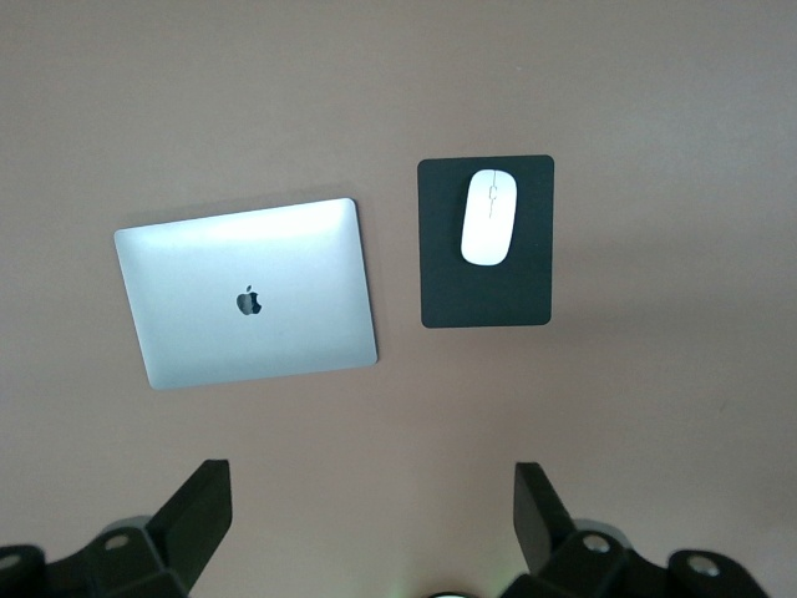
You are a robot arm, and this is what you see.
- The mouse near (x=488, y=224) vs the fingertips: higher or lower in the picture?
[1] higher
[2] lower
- 1
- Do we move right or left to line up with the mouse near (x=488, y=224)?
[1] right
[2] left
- 1
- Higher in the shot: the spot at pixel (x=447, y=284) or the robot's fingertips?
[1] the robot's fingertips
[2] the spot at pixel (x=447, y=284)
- 2
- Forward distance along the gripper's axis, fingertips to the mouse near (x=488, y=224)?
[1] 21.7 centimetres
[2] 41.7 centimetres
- 2
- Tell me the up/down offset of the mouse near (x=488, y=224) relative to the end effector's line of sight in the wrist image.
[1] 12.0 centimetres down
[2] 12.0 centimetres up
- 2
